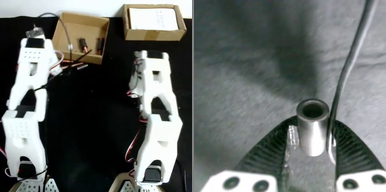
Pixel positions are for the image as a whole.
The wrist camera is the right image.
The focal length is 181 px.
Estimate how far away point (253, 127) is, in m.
0.172
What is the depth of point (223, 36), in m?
0.121
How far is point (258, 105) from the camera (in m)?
0.155
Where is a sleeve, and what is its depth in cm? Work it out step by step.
Pixel: (312, 138)
Endpoints: (297, 127), (327, 127)
Size in pixels = 327 - 297 = 30 px
Real size: about 1.9 cm
Distance = focal length * real size / size in pixels = 181 * 1.9 / 30 = 11.5 cm
